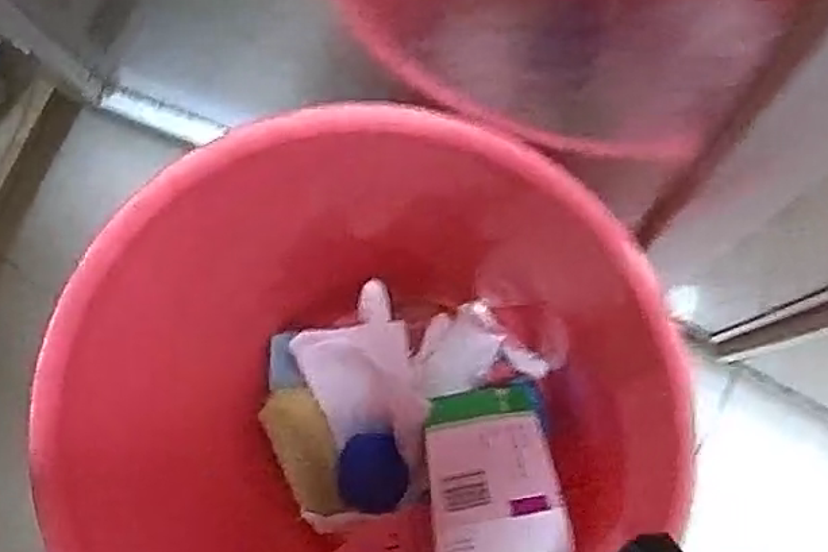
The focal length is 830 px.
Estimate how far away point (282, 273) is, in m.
0.420
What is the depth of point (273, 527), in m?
0.431
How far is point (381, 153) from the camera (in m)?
0.320
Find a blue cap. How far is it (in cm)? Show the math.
Position in the image: (373, 471)
Edge pixels: (367, 430), (377, 513)
Size in pixels = sqrt((377 - 367)**2 + (513 - 430)**2) = 84 px
True size ~ 4.5 cm
Distance = focal length * true size / size in pixels = 830 * 4.5 / 84 = 44.5 cm
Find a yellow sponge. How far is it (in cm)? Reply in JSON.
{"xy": [303, 451], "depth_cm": 45.2}
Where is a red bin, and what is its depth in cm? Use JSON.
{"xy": [168, 343], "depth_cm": 37.8}
